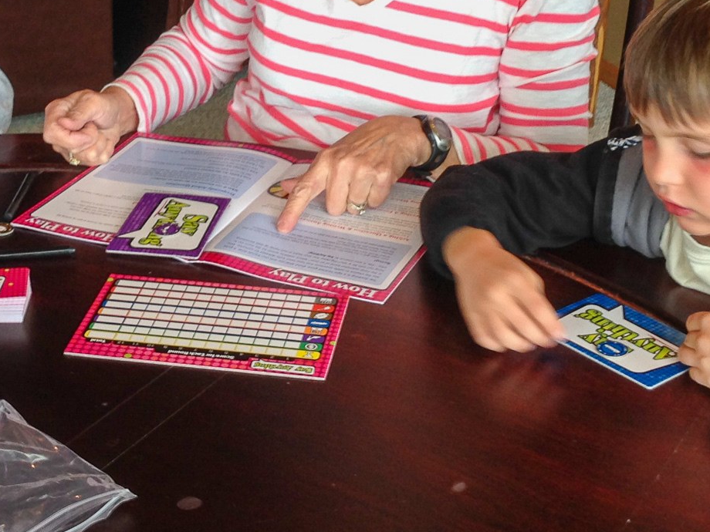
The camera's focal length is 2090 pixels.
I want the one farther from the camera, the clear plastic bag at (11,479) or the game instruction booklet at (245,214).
the game instruction booklet
